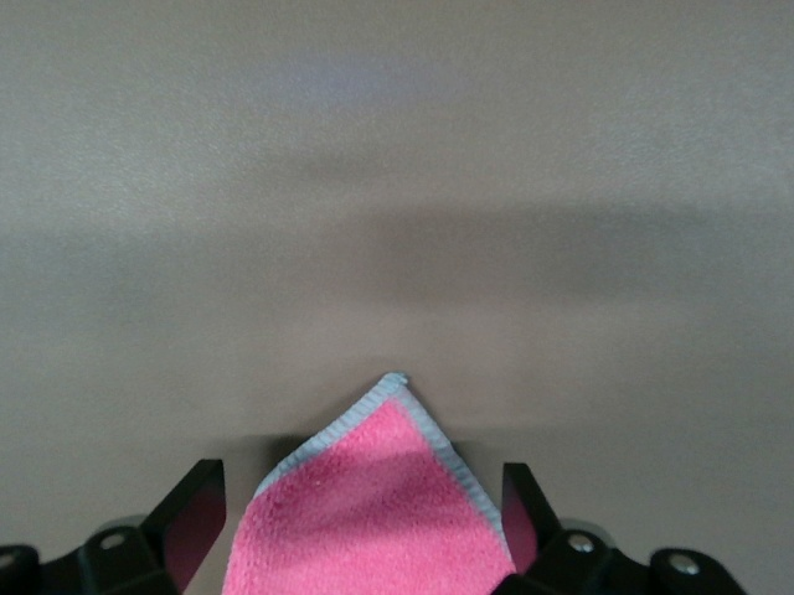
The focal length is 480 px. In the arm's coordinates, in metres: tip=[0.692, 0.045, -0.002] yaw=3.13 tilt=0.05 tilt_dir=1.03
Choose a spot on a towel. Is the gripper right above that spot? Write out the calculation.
Towel: pixel (374, 508)
Spot straight below the gripper: (368, 474)
Gap right in the picture ≈ 0.002 m
Gap up in the picture ≈ -0.012 m
Picture right, in the arm's axes = (cos(yaw), sin(yaw)) = (cos(3.13), sin(3.13)) = (-1.000, 0.012)
Picture up, in the arm's axes = (-sin(yaw), cos(yaw)) = (-0.012, -1.000)
Move = gap right × picture right + gap up × picture up = 0.002 × (-1.000, 0.012) + (-0.012) × (-0.012, -1.000) = (-0.002, 0.012) m
New position = tip + move = (0.692, 0.045) + (-0.002, 0.012) = (0.690, 0.057) m
Length of the move = √((-0.002)² + 0.012²) = 0.012 m
Lined up (within 0.02 m)? 0.012 < 0.02, so yes
